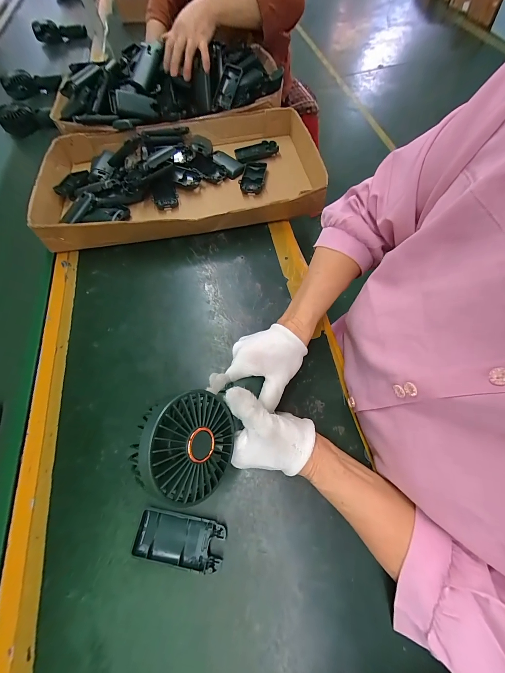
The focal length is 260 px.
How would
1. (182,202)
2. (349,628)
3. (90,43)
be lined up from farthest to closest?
(90,43), (182,202), (349,628)

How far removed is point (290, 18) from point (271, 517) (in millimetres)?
1015

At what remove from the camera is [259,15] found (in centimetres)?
57.9

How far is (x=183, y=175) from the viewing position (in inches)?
21.26

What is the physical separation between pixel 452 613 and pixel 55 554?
37.3 cm

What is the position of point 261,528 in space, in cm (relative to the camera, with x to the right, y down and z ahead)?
(1.0, 21.0, 28.9)

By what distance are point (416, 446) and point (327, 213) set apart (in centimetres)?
30.0

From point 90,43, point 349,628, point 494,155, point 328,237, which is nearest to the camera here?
point 494,155

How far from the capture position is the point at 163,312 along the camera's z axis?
0.419 metres

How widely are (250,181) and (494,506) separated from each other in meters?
0.587

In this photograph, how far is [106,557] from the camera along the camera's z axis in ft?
0.916

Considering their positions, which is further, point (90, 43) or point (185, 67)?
point (90, 43)

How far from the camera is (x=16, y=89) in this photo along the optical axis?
788mm

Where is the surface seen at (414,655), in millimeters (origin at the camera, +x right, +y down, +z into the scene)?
(144, 284, 235)

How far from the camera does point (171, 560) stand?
27.1 cm

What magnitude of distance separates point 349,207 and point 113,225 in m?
0.371

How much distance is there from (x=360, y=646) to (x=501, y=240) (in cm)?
36.7

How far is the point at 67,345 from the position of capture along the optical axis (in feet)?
1.310

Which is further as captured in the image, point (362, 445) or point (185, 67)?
point (185, 67)

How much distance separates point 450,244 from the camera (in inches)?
8.43

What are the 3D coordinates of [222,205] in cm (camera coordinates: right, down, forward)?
(-6.0, -26.5, 53.5)

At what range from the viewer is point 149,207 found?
20.78 inches

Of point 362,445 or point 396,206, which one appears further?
point 362,445
